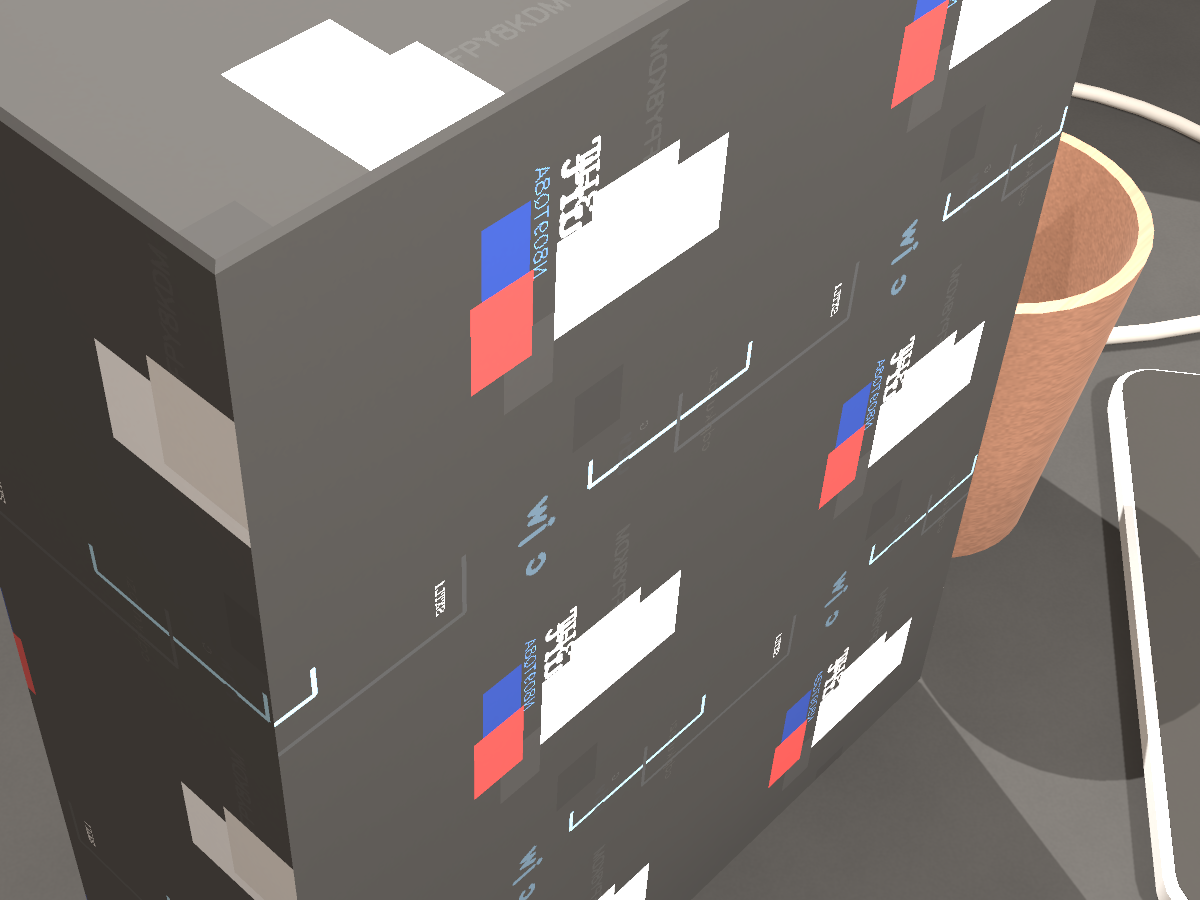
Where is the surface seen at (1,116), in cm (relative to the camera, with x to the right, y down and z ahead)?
(-5.7, -3.2, 18.3)

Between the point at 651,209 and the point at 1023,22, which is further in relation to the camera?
the point at 1023,22

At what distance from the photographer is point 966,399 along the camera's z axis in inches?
13.16

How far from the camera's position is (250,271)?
0.565 ft

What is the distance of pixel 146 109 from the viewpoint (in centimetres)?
18.4

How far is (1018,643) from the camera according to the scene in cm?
41.2

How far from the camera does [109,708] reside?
0.255 metres

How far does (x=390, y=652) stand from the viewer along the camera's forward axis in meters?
0.227

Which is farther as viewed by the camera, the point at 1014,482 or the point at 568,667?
the point at 1014,482

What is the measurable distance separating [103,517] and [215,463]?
3.6 centimetres

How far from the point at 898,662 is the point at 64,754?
0.173 metres

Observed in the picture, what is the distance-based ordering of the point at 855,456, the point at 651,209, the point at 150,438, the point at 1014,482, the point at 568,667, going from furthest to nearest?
the point at 1014,482, the point at 855,456, the point at 568,667, the point at 651,209, the point at 150,438

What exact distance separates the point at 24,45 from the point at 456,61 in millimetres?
43

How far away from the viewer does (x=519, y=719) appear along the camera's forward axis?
0.264m

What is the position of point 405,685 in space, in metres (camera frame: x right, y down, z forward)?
(-0.024, 0.029, 0.234)

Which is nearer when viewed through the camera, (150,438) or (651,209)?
(150,438)

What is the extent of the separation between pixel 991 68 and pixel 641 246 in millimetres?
76

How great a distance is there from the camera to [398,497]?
211mm

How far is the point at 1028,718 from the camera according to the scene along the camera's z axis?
1.304 feet

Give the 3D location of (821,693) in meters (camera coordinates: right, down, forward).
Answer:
(0.041, 0.045, 0.358)

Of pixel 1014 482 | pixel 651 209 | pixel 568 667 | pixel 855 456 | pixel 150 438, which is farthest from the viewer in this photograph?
pixel 1014 482

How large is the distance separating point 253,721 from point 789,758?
165mm
